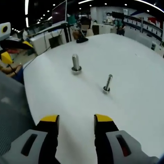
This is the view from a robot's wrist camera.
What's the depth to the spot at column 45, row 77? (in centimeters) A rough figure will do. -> 26 centimeters
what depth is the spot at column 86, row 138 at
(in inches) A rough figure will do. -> 5 inches
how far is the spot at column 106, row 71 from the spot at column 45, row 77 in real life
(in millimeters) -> 232 millimeters
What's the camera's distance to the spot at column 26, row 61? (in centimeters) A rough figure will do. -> 221 centimeters
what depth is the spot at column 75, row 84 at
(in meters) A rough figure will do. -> 0.22 meters
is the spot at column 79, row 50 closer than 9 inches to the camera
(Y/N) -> N
